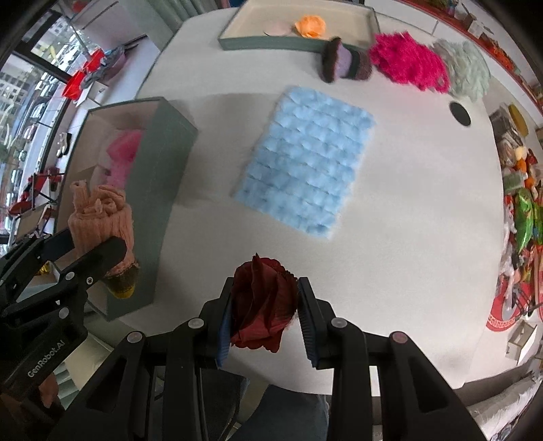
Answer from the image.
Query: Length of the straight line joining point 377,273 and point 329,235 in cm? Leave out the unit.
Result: 8.0
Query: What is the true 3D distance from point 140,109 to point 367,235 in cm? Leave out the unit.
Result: 34.2
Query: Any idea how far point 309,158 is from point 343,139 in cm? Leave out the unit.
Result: 5.4
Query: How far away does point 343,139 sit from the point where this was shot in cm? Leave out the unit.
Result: 23.7
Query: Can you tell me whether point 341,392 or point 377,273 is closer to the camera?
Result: point 341,392
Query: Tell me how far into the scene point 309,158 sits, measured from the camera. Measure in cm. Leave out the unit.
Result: 24.3
